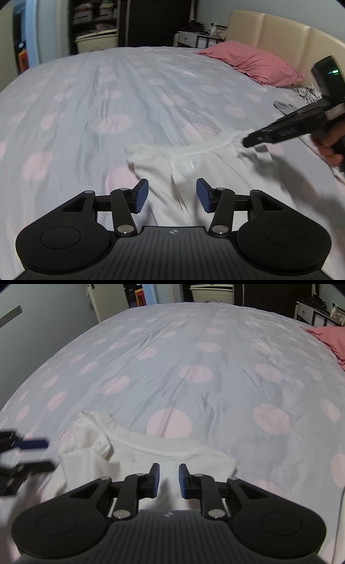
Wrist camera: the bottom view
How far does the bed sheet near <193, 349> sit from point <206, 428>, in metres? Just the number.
0.278
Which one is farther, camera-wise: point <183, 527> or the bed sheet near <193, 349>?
bed sheet near <193, 349>
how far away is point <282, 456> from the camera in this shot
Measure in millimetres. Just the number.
198
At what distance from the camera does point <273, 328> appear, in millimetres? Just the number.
520
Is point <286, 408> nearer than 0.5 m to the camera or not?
yep
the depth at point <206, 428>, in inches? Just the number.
9.8
